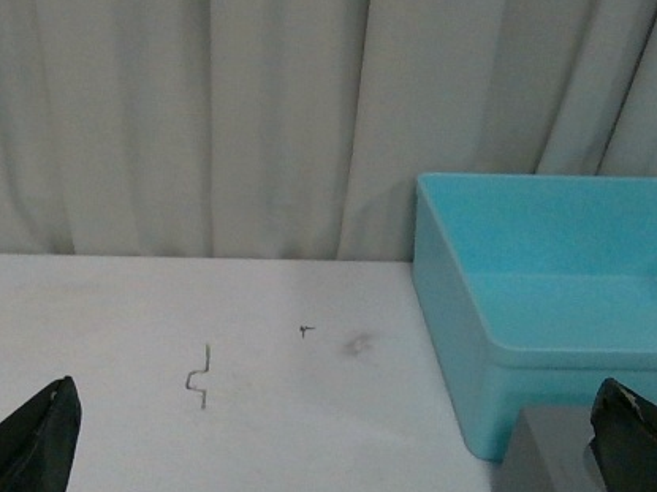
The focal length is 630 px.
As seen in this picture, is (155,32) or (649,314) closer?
(155,32)

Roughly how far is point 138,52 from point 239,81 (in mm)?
82

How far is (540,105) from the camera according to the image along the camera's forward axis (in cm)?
54.5

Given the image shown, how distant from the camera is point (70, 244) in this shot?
23.35 inches

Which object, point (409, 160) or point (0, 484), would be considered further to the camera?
point (409, 160)

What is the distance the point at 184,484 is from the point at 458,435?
186 millimetres

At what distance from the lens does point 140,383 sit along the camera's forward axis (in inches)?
17.93

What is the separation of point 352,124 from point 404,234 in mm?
127

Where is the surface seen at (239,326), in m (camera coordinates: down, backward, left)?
(0.067, -0.520, 0.074)

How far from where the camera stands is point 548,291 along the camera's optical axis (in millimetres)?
595

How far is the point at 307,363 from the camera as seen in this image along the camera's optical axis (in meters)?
0.489

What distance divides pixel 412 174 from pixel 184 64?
0.705ft

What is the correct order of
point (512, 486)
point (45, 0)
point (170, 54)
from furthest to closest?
1. point (170, 54)
2. point (45, 0)
3. point (512, 486)

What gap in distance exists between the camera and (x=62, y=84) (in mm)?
484

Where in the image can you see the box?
(504,340)

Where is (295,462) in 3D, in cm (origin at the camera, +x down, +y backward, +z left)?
(14.0, -40.5, 2.2)

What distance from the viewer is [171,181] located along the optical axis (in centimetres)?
55.3

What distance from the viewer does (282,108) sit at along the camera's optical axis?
1.695 ft
